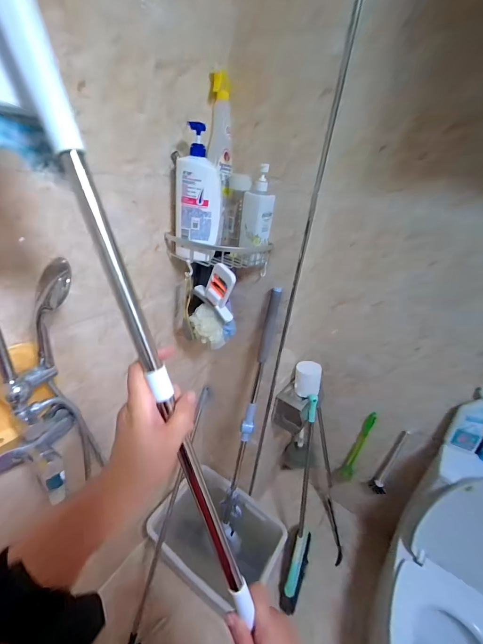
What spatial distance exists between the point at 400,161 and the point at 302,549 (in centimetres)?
129.8

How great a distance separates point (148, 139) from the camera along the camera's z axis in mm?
592

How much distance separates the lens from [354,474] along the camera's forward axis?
1.11 metres

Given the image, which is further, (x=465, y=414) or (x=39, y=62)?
(x=465, y=414)

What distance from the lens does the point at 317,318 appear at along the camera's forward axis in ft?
3.80

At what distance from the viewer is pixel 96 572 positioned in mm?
1013

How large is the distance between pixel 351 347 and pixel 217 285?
0.82 m

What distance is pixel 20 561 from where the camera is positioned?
23.2cm

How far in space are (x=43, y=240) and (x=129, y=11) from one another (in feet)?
1.31

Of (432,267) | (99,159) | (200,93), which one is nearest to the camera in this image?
(99,159)

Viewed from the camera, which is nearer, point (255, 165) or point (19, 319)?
point (19, 319)

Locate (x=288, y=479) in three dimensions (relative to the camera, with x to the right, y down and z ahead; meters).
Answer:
(0.208, 0.698, 1.290)

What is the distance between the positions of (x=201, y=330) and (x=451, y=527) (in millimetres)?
935

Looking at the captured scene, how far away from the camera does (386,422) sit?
123.7 cm

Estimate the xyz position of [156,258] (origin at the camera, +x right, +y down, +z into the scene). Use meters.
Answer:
(-0.213, -0.158, 0.726)

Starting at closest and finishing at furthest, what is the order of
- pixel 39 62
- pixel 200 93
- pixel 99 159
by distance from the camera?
pixel 39 62, pixel 99 159, pixel 200 93

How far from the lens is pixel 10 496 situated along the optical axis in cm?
64.3

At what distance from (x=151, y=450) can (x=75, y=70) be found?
0.57 meters

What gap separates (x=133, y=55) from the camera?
19.93 inches

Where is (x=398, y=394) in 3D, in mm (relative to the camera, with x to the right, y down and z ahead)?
(605, 278, 1118)

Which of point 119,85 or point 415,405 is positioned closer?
point 119,85

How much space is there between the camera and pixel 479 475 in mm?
816

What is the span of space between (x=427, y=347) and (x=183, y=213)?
817mm
